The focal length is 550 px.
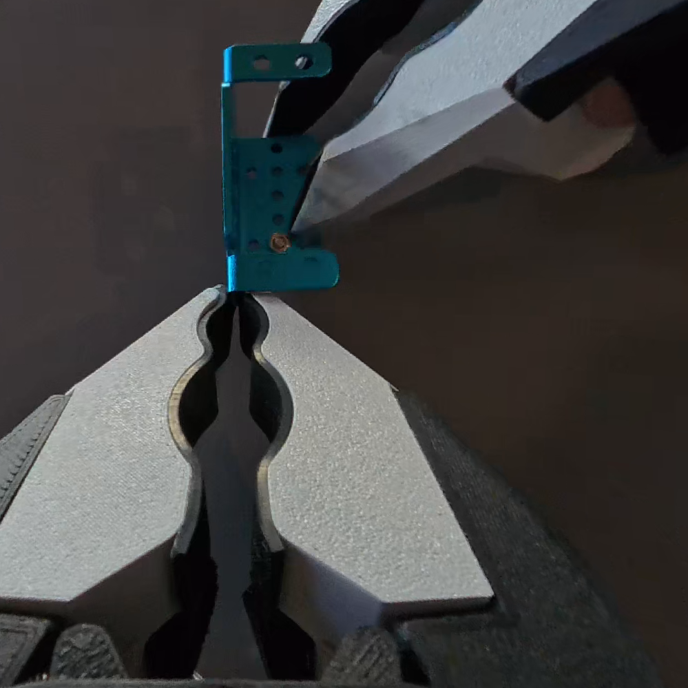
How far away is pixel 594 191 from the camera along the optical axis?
170 millimetres

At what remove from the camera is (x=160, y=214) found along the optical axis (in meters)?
0.161

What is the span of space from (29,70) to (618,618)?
0.232 meters

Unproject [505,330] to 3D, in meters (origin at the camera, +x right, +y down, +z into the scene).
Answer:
(0.040, -0.004, 0.160)

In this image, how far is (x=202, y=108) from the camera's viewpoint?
170 mm

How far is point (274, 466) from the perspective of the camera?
81 mm

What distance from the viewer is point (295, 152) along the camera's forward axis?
14.8 cm

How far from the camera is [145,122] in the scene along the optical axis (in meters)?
0.168

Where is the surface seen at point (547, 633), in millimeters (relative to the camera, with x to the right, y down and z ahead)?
(21, 31, 67)

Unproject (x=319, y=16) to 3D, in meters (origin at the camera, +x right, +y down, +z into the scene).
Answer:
(-0.008, -0.083, 0.140)

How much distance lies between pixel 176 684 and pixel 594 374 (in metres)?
0.135

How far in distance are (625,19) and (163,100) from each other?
130mm

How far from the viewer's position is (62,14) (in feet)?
0.573

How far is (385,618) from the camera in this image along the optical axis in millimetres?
66

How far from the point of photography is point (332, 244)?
162 millimetres
